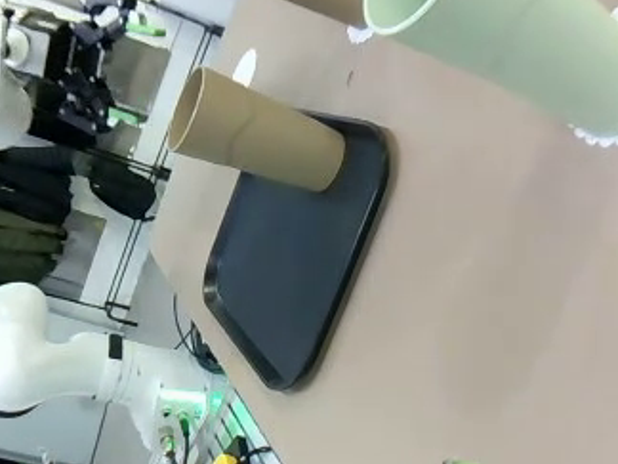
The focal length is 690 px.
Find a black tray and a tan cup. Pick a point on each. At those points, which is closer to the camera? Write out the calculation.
Black tray: pixel (290, 245), depth ~ 71.5 cm
Tan cup: pixel (226, 123), depth ~ 60.3 cm
Compare the depths: 60.3 < 71.5
Closer to the camera: tan cup
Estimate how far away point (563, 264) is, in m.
0.374
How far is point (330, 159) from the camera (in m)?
0.653
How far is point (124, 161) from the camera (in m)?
4.277
